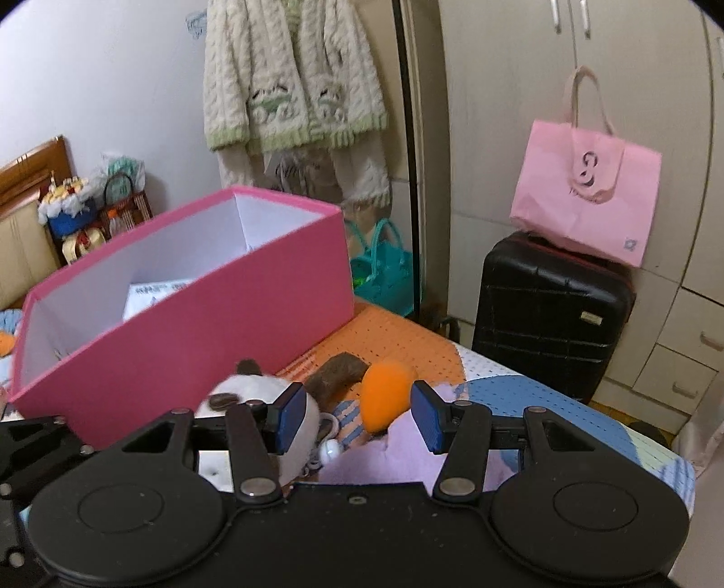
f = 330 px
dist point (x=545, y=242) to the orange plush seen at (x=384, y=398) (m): 0.67
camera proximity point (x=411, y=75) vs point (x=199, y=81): point (x=411, y=75)
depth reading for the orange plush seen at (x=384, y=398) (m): 0.21
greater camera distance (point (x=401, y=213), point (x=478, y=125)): point (x=401, y=213)
